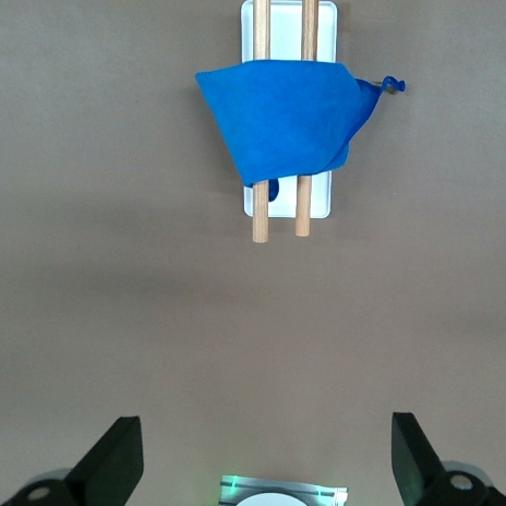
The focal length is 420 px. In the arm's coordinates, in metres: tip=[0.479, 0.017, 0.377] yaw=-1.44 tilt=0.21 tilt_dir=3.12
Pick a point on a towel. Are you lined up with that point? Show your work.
Towel: at (286, 115)
Spot straight below the gripper: (296, 222)
Gap right in the image: about -0.002 m
Gap up in the image: about 0.122 m
Image right, in the arm's axes = (cos(yaw), sin(yaw)) = (cos(-1.44), sin(-1.44)) = (0.130, -0.991)
Image up, in the arm's axes = (-sin(yaw), cos(yaw)) = (0.991, 0.130)
Move = gap right * image right + gap up * image up = -0.002 * (0.130, -0.991) + 0.122 * (0.991, 0.130) = (0.121, 0.018) m
Goal = tip + move = (0.479, 0.017) + (0.121, 0.018) = (0.600, 0.035) m
Length of the move = sqrt(0.121^2 + 0.018^2) = 0.122 m
Lined up (within 0.02 m)? 0.122 >= 0.02, so no
